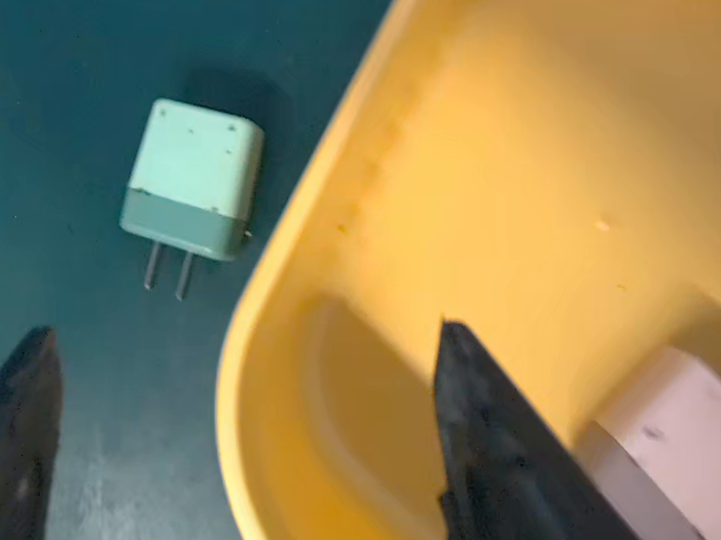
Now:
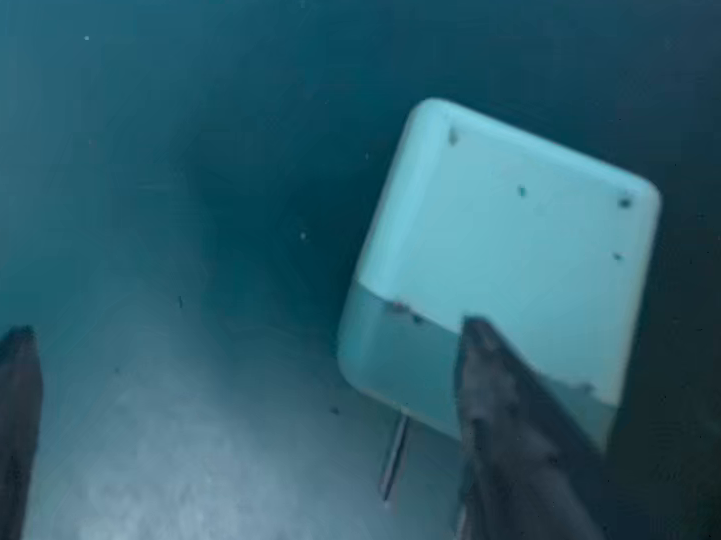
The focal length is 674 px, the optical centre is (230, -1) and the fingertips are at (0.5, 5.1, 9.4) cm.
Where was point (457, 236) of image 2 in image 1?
[165, 156]
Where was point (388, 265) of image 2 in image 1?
[138, 175]
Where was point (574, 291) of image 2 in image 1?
[210, 170]
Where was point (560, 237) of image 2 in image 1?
[205, 148]
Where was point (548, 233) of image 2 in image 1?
[200, 147]
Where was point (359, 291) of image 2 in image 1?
[129, 189]
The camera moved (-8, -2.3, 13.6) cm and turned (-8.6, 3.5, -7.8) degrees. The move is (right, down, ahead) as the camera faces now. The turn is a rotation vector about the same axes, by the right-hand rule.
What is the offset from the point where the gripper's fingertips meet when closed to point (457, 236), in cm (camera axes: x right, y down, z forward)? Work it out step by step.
In image 1: (165, 156)
Lens distortion: small
Without the rotation = (165, 156) rotated by (8.6, -3.5, 7.8) degrees = (111, 41)
Disparity in x = 111 - 457 = -346 px
Pixels from centre = 111 - 230 = -119 px
Depth = (focal length * move right - pixels from centre * move ahead) / disparity = (674 * (-8) - (-119) * 13.6) / (-346) = (-5392 - (-1618.4)) / (-346) = -3773.6 / (-346) = 10.9 cm
Right of the camera: about 3.7 cm
Down from the camera: about 3.6 cm
Offset = (right, down, depth) - fingertips = (3.7, 3.6, 10.9) - (0.5, 5.1, 9.4) = (3.2, -1.5, 1.5) cm
Would closing now pinch that exact spot? no
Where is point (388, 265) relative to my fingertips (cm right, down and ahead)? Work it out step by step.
In image 1: (138, 175)
Lens distortion: small
Without the rotation = (138, 175) rotated by (8.6, -3.5, 7.8) degrees = (83, 55)
Disparity in x = 83 - 388 = -305 px
Pixels from centre = 83 - 230 = -147 px
Depth = (focal length * move right - pixels from centre * move ahead) / disparity = (674 * (-8) - (-147) * 13.6) / (-305) = (-5392 - (-1999.2)) / (-305) = -3392.8 / (-305) = 11.1 cm
Right of the camera: about 2.6 cm
Down from the camera: about 4.1 cm
Offset = (right, down, depth) - fingertips = (2.6, 4.1, 11.1) - (0.5, 5.1, 9.4) = (2.1, -1.0, 1.7) cm
Would closing now pinch that exact spot? no
